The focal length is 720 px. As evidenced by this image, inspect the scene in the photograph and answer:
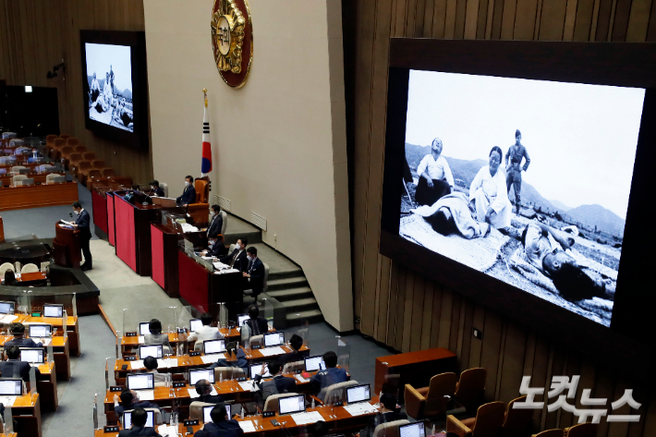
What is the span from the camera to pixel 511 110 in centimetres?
779

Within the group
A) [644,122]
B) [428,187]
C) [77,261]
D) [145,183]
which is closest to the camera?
[644,122]

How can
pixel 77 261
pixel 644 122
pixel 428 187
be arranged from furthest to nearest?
pixel 77 261 > pixel 428 187 > pixel 644 122

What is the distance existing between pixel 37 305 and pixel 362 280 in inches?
189

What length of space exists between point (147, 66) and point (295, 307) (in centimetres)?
807

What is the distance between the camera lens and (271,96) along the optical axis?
1242 cm

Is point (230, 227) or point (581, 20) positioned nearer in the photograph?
point (581, 20)

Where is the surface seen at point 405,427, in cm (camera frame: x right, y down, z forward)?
(73, 197, 680)

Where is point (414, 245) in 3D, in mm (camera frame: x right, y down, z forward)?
(1135, 352, 9453)

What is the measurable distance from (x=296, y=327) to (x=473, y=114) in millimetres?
3661

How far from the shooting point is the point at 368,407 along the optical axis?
7738mm

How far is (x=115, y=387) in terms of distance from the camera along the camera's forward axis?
7.96 meters

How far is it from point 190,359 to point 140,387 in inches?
42.8

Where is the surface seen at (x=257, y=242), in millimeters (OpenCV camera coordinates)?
(-1327, 451, 13508)

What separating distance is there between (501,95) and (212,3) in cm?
777

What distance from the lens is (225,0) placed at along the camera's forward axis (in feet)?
43.3

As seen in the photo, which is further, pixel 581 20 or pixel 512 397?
pixel 512 397

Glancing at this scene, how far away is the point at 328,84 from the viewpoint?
1048 centimetres

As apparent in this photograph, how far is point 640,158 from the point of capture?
637 centimetres

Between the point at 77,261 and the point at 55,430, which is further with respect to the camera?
the point at 77,261

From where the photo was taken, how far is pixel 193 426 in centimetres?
717

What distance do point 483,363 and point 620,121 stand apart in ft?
11.7

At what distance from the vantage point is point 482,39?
8203 mm
